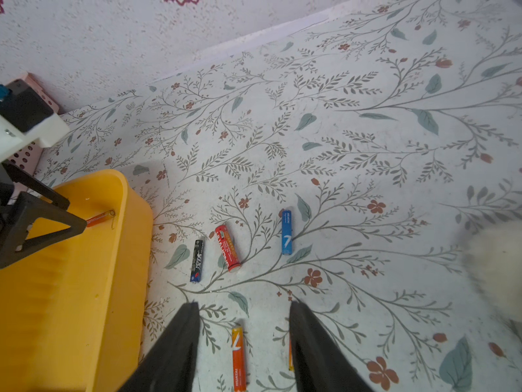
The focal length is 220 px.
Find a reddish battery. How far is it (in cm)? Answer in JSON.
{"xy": [225, 241], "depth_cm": 23.3}
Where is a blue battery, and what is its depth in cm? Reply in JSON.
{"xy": [286, 218], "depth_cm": 23.0}
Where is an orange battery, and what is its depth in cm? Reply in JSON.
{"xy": [238, 332], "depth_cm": 19.6}
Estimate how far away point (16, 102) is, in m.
0.18
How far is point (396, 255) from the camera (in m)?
0.19
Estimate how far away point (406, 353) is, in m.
0.16
